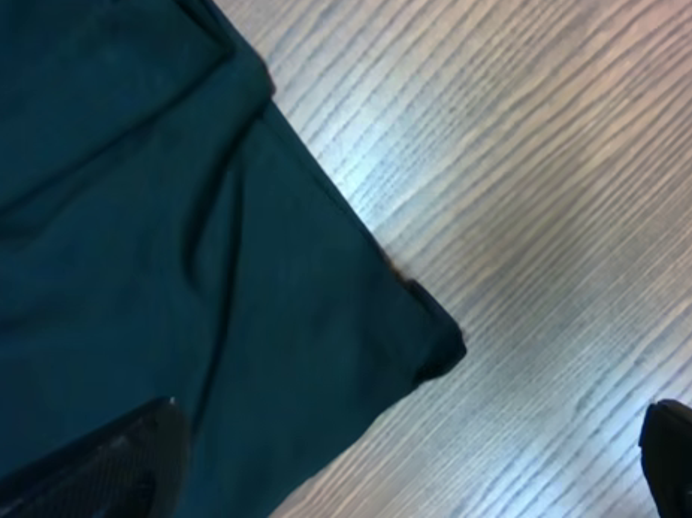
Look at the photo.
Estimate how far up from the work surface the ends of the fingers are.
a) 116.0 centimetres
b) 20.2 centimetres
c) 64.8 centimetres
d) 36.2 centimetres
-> b
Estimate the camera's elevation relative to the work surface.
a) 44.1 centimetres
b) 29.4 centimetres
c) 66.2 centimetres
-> b
